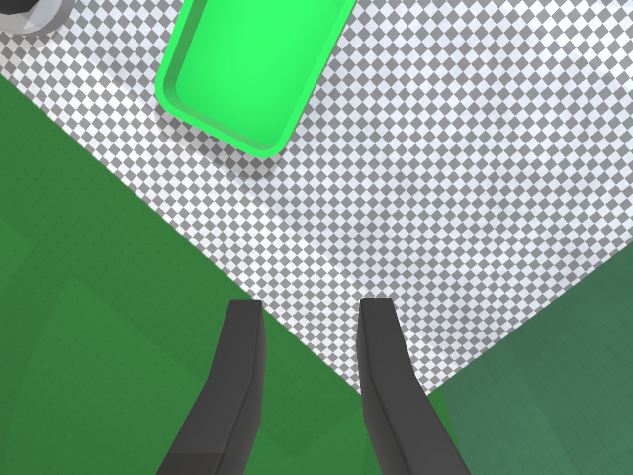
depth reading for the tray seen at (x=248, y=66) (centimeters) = 37.2
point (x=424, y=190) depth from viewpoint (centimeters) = 39.9
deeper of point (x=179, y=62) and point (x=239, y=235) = point (x=239, y=235)
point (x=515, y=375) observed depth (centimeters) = 62.1
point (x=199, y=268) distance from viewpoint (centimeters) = 131.1
